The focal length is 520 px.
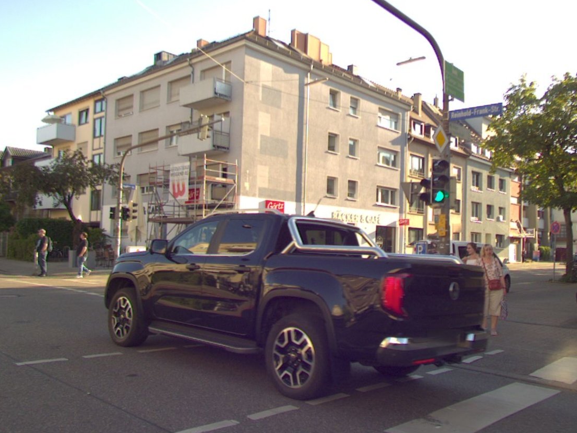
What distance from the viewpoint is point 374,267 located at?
432cm

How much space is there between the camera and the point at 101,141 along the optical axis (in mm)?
40789

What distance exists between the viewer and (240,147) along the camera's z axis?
94.1 feet

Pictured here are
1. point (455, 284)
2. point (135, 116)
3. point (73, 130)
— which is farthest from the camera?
point (73, 130)

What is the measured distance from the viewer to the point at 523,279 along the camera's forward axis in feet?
14.5

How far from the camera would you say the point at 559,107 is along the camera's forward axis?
22597mm

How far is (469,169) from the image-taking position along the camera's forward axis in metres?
48.1

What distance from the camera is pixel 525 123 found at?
2299 cm

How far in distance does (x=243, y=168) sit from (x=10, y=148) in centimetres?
3916

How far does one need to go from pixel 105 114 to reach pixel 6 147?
22.9 metres

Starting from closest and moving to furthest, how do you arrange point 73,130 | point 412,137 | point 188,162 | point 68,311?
point 68,311 → point 188,162 → point 412,137 → point 73,130

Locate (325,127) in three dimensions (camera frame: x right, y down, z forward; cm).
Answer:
(242, -555, 3359)

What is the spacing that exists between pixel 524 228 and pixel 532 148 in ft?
162

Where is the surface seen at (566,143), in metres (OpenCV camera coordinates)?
(13.09, -3.36, 23.98)

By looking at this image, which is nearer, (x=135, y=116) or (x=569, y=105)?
(x=569, y=105)

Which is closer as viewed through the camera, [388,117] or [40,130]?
[388,117]

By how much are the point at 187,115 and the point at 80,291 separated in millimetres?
19740

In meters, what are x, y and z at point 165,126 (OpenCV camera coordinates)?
(-7.82, -5.60, 34.15)

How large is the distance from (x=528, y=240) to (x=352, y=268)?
7025 cm

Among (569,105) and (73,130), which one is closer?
(569,105)

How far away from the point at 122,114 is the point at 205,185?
1402 cm

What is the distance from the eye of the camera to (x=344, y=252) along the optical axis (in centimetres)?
474

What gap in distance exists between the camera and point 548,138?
22.6 metres
